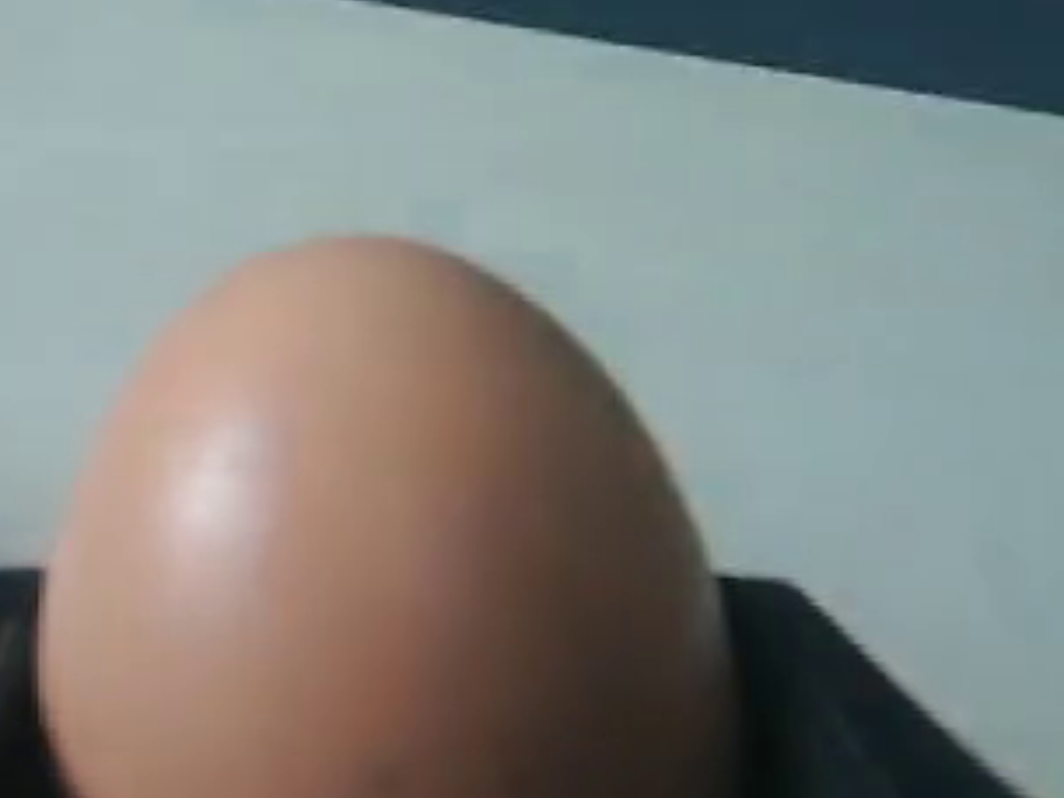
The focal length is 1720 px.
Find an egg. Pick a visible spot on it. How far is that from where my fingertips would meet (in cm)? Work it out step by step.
Where the fingertips would meet: at (396, 694), depth ≈ 12.0 cm
Egg: at (390, 684), depth ≈ 9.3 cm
Ahead = object depth - fingertip depth = 9.3 - 12.0 = -2.7 cm
Right of the fingertips ≈ 0.0 cm
Down from the fingertips ≈ -0.8 cm
Straight-line distance = sqrt(ahead^2 + right^2 + down^2) = sqrt((-2.7)^2 + 0.0^2 + (-0.8)^2) = 2.8 cm
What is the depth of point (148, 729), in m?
0.096
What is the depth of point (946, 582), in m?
0.339
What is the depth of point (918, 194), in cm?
40.4
